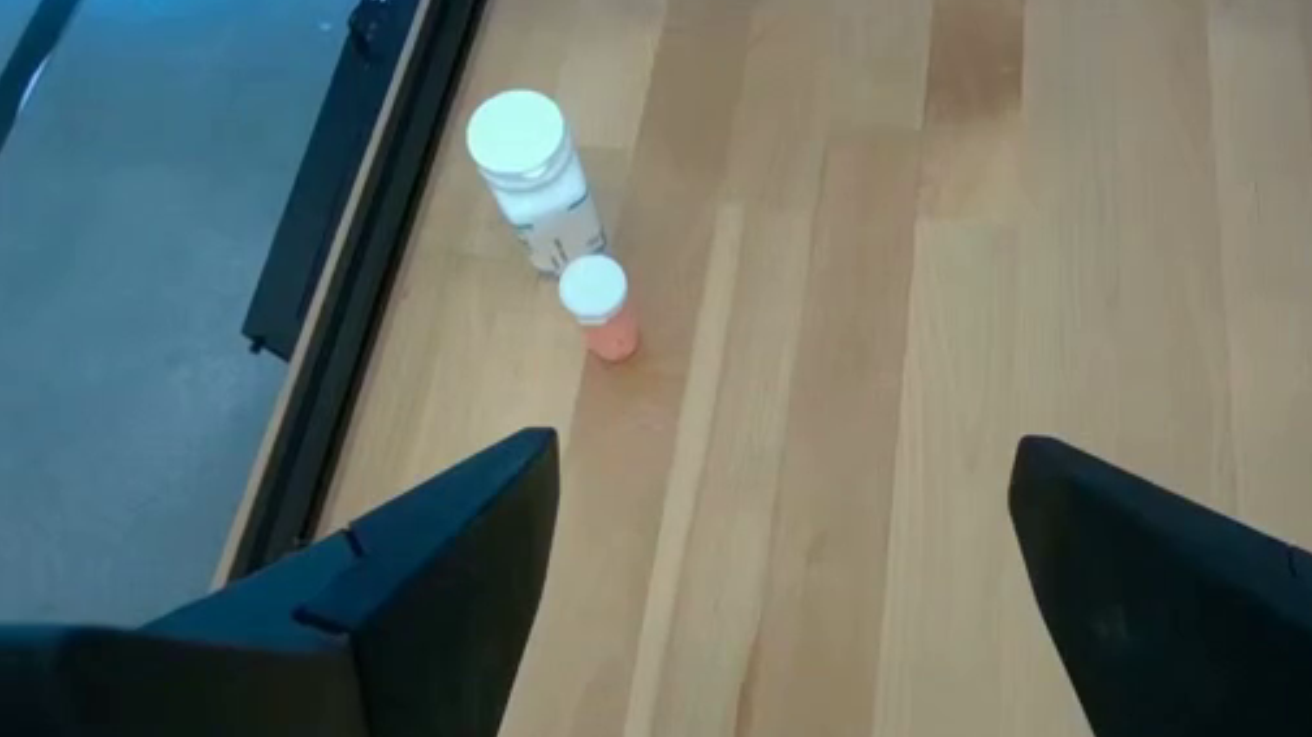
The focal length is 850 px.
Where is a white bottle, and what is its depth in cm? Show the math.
Location: (524, 149)
Edges: (498, 200), (576, 159)
Apparent span = √((576 - 498)² + (200 - 159)²) = 88 px
Real span ≈ 3.5 cm
Depth = focal length · real span / apparent span = 850 · 3.5 / 88 = 33.8 cm
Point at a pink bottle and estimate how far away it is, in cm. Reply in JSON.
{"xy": [592, 279], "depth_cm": 32.9}
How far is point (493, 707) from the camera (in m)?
0.09
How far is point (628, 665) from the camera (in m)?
0.33
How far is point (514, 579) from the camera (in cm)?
9.0
